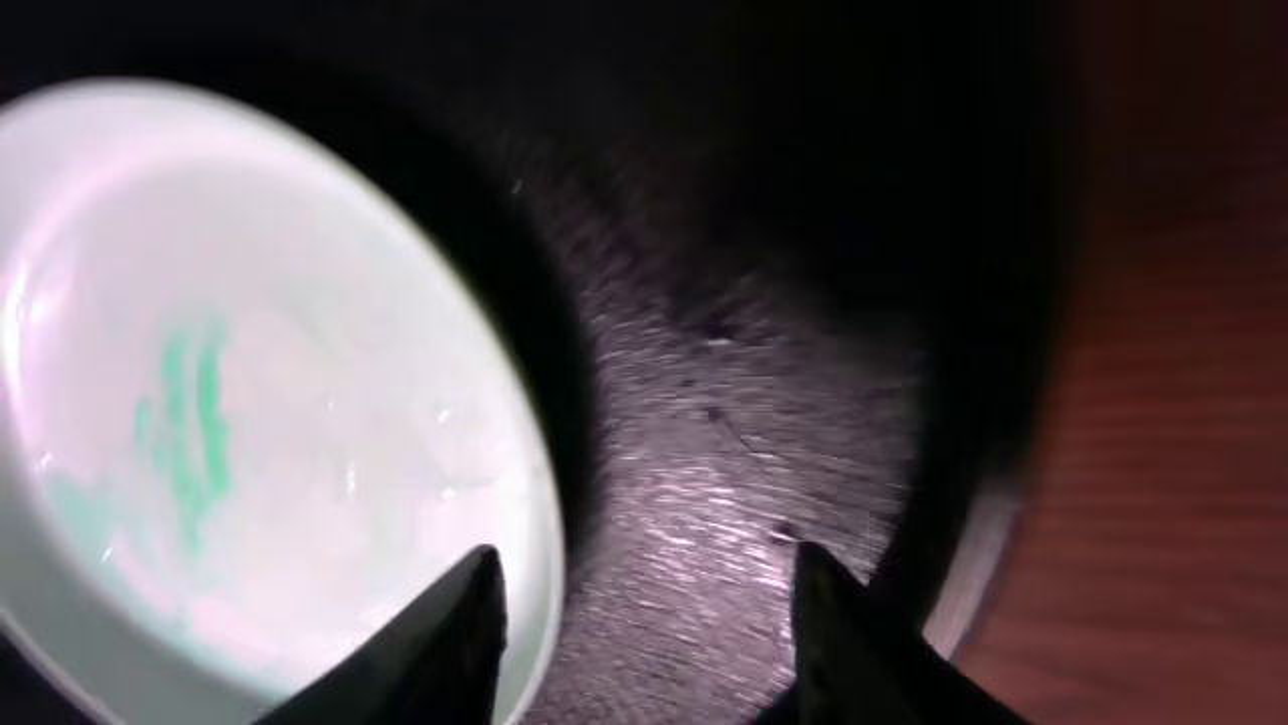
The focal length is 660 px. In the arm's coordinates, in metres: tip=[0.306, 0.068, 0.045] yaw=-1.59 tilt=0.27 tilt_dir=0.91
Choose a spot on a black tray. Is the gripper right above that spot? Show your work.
Black tray: at (731, 188)
Going straight down, the gripper lands at: (690, 457)
Gap right in the image ≈ 0.007 m
Gap up in the image ≈ 0.058 m
Image right, in the arm's axes = (cos(yaw), sin(yaw)) = (cos(-1.59), sin(-1.59)) = (-0.019, -1.000)
Image up, in the arm's axes = (-sin(yaw), cos(yaw)) = (1.000, -0.019)
Move = gap right × image right + gap up × image up = 0.007 × (-0.019, -1.000) + 0.058 × (1.000, -0.019) = (0.058, -0.008) m
Target = tip + move = (0.306, 0.068) + (0.058, -0.008) = (0.364, 0.060) m
Length of the move = √(0.058² + (-0.008)²) = 0.059 m
Lined up (within 0.02 m)? 0.059 ≥ 0.02, so no
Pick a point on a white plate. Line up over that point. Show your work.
White plate: at (270, 436)
Going straight down, the gripper lands at: (690, 457)
Gap right in the image ≈ -0.109 m
Gap up in the image ≈ -0.005 m (measured in the arm's xy plane; from this camera angle, the point appears above the landing spot)
Image right, in the arm's axes = (cos(yaw), sin(yaw)) = (cos(-1.59), sin(-1.59)) = (-0.019, -1.000)
Image up, in the arm's axes = (-sin(yaw), cos(yaw)) = (1.000, -0.019)
Move = gap right × image right + gap up × image up = -0.109 × (-0.019, -1.000) + (-0.005) × (1.000, -0.019) = (-0.003, 0.109) m
Target = tip + move = (0.306, 0.068) + (-0.003, 0.109) = (0.303, 0.177) m
Length of the move = √((-0.003)² + 0.109²) = 0.109 m
Lined up to begin with (within 0.02 m)? 0.109 ≥ 0.02, so no
